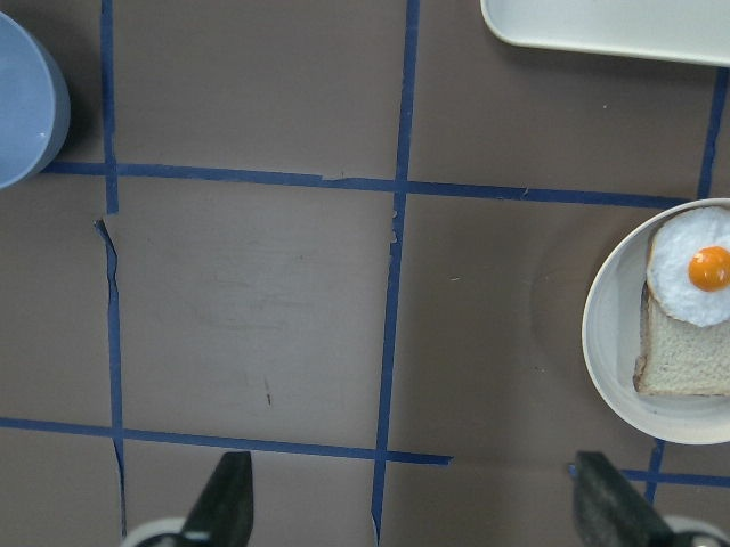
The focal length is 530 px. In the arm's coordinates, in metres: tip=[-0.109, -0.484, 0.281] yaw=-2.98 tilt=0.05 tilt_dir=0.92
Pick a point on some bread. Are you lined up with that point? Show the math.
Bread: at (682, 359)
Where the gripper would land: (398, 290)
Offset right in the picture ≈ 0.234 m
Offset up in the picture ≈ -0.058 m
Picture right, in the arm's axes = (cos(yaw), sin(yaw)) = (cos(-2.98), sin(-2.98)) = (-0.987, -0.161)
Picture up, in the arm's axes = (-sin(yaw), cos(yaw)) = (0.161, -0.987)
Move = offset right × picture right + offset up × picture up = 0.234 × (-0.987, -0.161) + (-0.058) × (0.161, -0.987) = (-0.240, 0.020) m
New position = tip + move = (-0.109, -0.484) + (-0.240, 0.020) = (-0.349, -0.464) m
Distance to move = √((-0.240)² + 0.020²) = 0.241 m
Lined up (within 0.02 m)? 0.241 ≥ 0.02, so no
